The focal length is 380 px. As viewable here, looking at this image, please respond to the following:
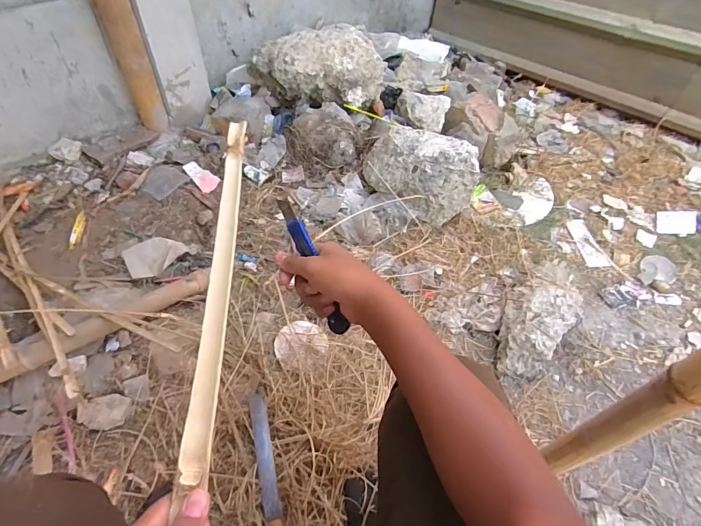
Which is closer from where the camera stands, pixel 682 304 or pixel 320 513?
pixel 320 513

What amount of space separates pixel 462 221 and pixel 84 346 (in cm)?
104.0

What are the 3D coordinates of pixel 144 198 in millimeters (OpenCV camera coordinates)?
(-627, -196, 1160)

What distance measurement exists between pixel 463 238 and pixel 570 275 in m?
0.32

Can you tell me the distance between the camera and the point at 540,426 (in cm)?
80.9

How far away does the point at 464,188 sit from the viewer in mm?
1081

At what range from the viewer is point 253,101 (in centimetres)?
137.5

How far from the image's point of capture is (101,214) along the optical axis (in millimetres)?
1112

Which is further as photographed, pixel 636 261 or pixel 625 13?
pixel 625 13

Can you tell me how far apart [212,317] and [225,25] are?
136.5 cm

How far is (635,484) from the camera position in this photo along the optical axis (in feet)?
2.48

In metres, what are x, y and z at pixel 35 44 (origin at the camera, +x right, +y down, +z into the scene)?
(-0.864, -0.601, 1.045)

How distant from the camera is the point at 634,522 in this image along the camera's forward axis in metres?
0.64

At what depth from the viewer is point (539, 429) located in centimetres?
80.6

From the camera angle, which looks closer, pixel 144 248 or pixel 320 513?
pixel 320 513

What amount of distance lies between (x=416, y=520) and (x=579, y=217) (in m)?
1.16

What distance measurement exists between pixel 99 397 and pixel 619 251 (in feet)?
4.58

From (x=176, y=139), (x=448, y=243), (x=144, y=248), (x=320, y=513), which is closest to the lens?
(x=320, y=513)

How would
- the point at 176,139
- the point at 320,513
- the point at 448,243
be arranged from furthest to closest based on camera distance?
the point at 176,139, the point at 448,243, the point at 320,513

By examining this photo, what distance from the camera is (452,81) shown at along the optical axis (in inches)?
59.93

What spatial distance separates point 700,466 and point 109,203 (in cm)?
159.5

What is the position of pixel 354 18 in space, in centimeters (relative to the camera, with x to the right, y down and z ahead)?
(1.8, -106.2, 165.3)

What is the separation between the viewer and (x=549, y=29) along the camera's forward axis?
5.194 ft
